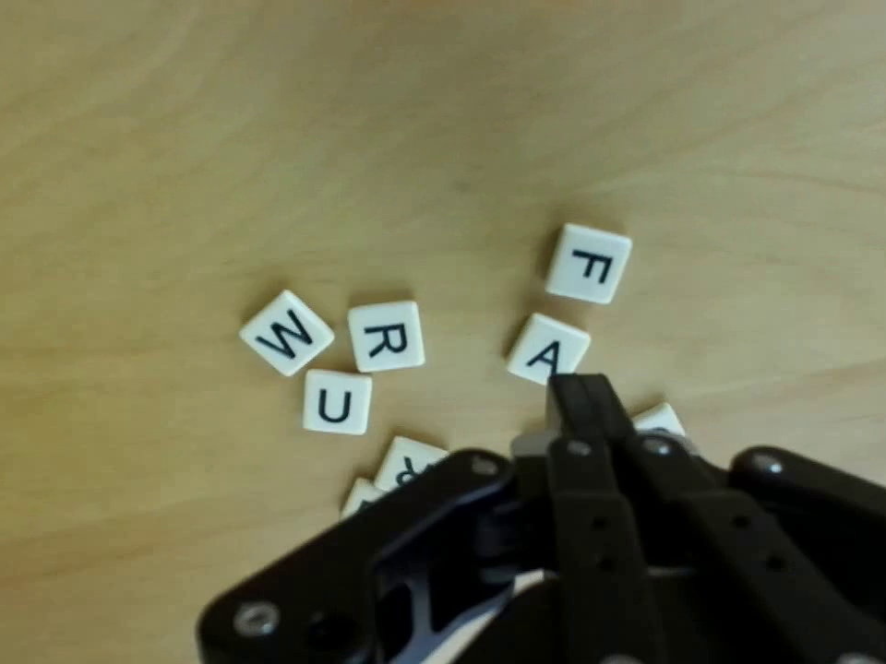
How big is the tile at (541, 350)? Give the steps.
Physical size ≈ 1.9 cm
Edges: (516, 340), (578, 365)
Size in pixels = sqrt((578 - 516)^2 + (365 - 340)^2) = 67 px
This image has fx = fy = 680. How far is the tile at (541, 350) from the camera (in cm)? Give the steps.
Depth = focal length * physical size / size in pixels = 680 * 1.9 / 67 = 19.3 cm
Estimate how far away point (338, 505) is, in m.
0.21
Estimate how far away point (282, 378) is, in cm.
19.1
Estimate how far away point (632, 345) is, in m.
0.19
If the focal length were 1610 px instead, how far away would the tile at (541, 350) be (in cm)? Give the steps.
Depth = focal length * physical size / size in pixels = 1610 * 1.9 / 67 = 45.7 cm
